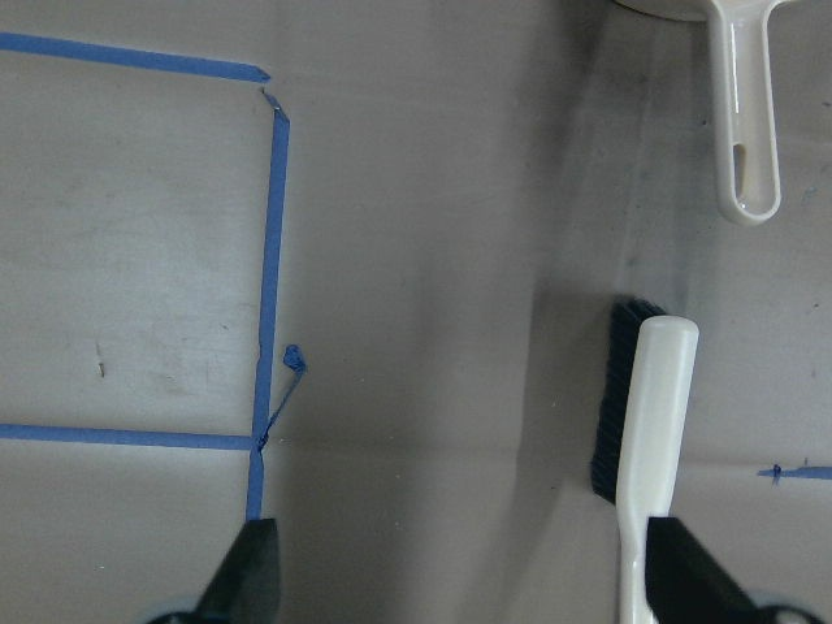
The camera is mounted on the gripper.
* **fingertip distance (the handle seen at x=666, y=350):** 0.26 m
